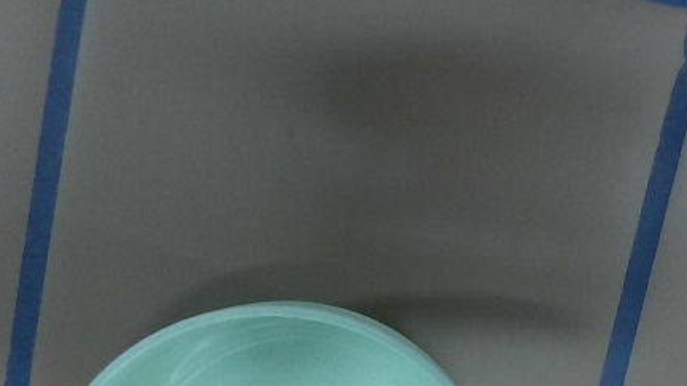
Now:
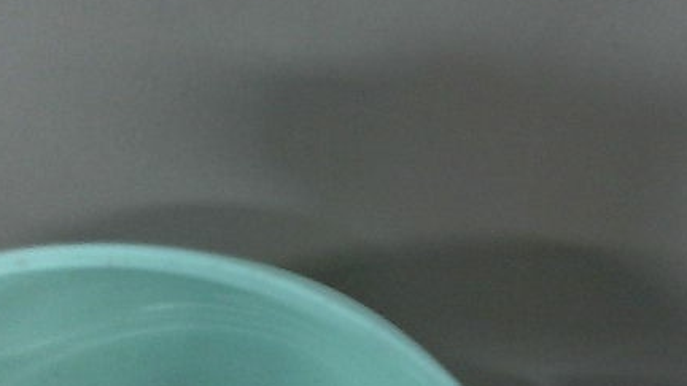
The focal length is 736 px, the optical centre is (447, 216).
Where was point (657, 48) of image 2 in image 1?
[584, 184]
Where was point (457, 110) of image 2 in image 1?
[460, 214]
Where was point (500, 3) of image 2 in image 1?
[490, 152]
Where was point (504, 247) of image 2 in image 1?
[484, 298]
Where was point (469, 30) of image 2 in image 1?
[471, 167]
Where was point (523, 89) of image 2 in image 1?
[501, 204]
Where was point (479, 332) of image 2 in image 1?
[465, 349]
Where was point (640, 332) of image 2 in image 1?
[565, 355]
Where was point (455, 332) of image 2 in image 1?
[451, 348]
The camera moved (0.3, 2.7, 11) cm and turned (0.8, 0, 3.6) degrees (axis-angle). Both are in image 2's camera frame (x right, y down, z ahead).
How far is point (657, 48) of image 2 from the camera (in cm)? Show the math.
Match in image 1: (584, 184)
Lens distortion: small
Corrected for the turn = (584, 184) rotated by (-0.8, 0, -3.6) degrees = (582, 186)
Parallax in y = 186 - 48 = 138 px
Pixels from centre = 186 - 216 = -30 px
Depth = (focal length * move down - pixels from centre * move ahead) / parallax = (736 * 2.7 - (-30) * 11) / 138 = (1987.2 - (-330)) / 138 = 2317.2 / 138 = 16.8 cm
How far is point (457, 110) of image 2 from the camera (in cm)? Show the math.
Match in image 1: (460, 214)
Lens distortion: small
Corrected for the turn = (460, 214) rotated by (-0.8, 0, -3.6) degrees = (460, 223)
Parallax in y = 223 - 110 = 113 px
Pixels from centre = 223 - 216 = 7 px
Depth = (focal length * move down - pixels from centre * move ahead) / parallax = (736 * 2.7 - 7 * 11) / 113 = (1987.2 - 77) / 113 = 1910.2 / 113 = 16.9 cm
